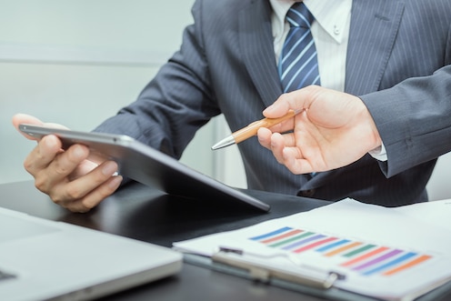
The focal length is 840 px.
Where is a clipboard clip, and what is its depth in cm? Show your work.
Pixel: (274, 271)
Edge pixels: (212, 255), (345, 278)
Span in pixels = sqrt((345 - 212)^2 + (278 - 255)^2) = 135 px
Real span ≈ 10.3 cm
Distance = focal length * real span / span in pixels = 840 * 10.3 / 135 = 64.1 cm
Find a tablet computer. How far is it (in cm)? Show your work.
Pixel: (150, 166)
Edge pixels: (21, 125), (268, 208)
Span in pixels = sqrt((268 - 21)^2 + (208 - 125)^2) = 261 px
Real span ≈ 24.6 cm
Distance = focal length * real span / span in pixels = 840 * 24.6 / 261 = 79.2 cm
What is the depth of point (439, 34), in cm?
114.4
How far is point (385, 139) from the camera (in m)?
0.900
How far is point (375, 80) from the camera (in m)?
1.135
